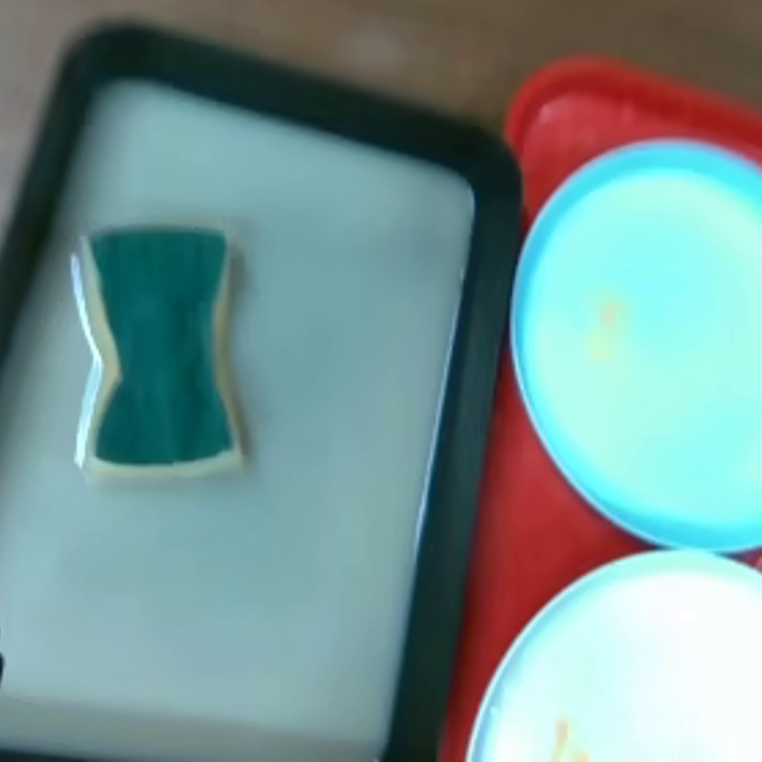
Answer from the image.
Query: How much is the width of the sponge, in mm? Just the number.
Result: 46
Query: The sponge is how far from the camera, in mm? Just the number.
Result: 327
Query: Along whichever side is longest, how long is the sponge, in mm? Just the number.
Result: 88
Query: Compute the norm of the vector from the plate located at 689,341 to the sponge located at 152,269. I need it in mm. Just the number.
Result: 243
